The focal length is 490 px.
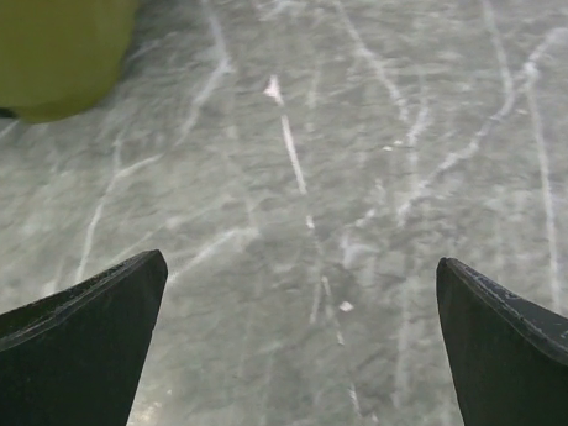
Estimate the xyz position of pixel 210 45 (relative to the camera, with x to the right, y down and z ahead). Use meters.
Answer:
(-0.053, -0.122, 0.355)

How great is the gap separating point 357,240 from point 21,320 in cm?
22.6

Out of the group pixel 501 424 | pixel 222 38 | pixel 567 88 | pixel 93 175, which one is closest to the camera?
pixel 501 424

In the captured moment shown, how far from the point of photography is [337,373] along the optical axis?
26.0 centimetres

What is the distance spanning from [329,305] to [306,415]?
6.0 cm

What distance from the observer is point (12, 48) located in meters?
0.24

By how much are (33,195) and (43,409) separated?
0.717 feet

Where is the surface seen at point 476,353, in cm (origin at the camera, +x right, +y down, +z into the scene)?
(4.5, 3.3, 11.0)

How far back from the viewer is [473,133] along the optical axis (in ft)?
1.17

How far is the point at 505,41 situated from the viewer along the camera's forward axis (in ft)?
1.37

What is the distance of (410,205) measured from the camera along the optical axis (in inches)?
12.51

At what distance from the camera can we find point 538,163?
0.35 meters

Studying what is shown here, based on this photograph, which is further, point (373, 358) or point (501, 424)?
point (373, 358)

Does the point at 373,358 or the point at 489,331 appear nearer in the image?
the point at 489,331

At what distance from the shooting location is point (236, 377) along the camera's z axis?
25.2 cm

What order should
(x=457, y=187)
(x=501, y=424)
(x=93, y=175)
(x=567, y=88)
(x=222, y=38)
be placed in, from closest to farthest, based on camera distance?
(x=501, y=424) → (x=93, y=175) → (x=457, y=187) → (x=222, y=38) → (x=567, y=88)

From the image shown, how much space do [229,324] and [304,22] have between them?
0.25 meters

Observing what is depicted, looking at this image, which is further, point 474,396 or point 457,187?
point 457,187

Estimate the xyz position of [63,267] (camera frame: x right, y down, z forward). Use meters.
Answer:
(-0.117, 0.029, 0.264)

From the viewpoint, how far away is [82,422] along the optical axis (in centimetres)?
10.3

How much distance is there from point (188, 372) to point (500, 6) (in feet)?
1.38

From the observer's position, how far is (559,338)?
0.08 metres

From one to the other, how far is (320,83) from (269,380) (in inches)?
8.35
